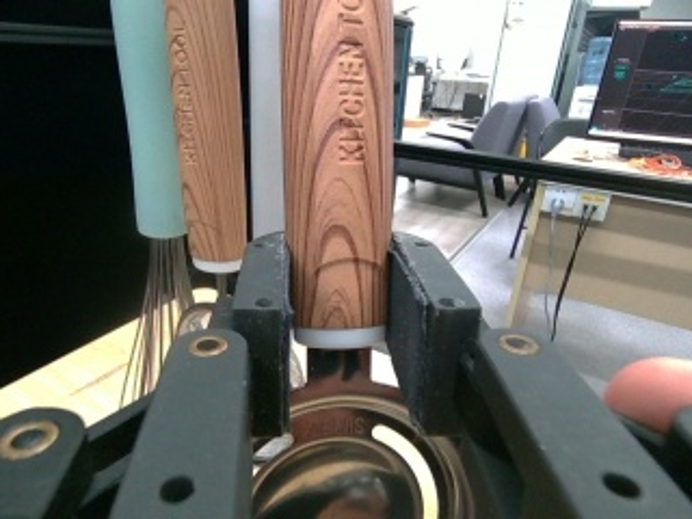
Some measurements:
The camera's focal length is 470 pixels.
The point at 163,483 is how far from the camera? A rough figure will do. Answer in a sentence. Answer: The camera's distance to the point at 163,483 comes out to 5 cm.
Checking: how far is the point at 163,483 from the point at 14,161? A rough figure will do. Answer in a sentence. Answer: The actual distance between the point at 163,483 and the point at 14,161 is close to 127 cm.
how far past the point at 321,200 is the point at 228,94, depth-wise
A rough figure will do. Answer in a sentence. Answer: The camera's distance to the point at 228,94 is greater than its distance to the point at 321,200 by 4 cm.
